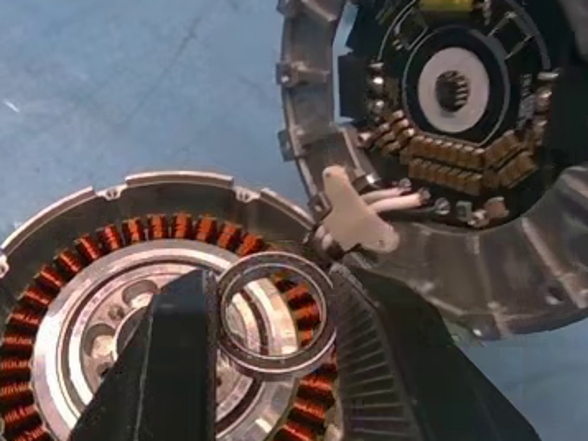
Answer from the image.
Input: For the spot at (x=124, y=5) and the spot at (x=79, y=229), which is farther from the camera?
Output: The spot at (x=124, y=5)
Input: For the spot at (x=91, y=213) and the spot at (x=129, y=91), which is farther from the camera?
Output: The spot at (x=129, y=91)
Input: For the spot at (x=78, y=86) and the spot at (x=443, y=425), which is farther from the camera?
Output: The spot at (x=78, y=86)
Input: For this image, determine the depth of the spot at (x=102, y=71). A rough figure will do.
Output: 10 inches
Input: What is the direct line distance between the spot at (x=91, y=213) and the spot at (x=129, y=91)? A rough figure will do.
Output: 3 inches
